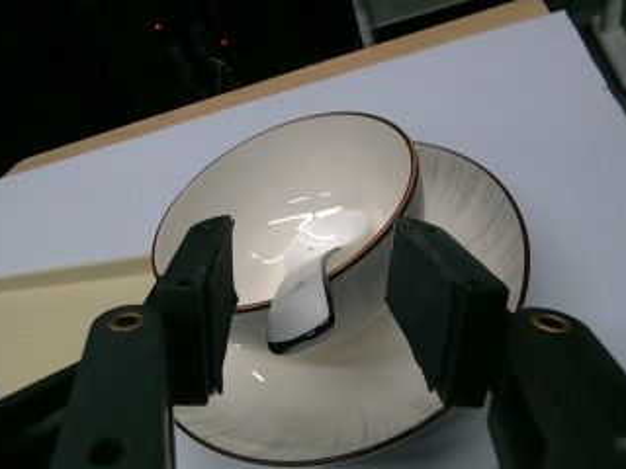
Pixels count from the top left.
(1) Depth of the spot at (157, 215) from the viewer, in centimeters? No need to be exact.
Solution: about 35 cm
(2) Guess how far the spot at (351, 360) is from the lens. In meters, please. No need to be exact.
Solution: about 0.19 m
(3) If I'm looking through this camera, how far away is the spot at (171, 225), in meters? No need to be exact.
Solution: about 0.19 m
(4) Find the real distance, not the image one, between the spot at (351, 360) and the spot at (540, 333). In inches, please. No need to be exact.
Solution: about 5 in
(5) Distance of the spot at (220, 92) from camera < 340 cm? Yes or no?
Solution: yes
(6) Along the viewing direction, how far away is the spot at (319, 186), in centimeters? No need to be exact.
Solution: about 21 cm
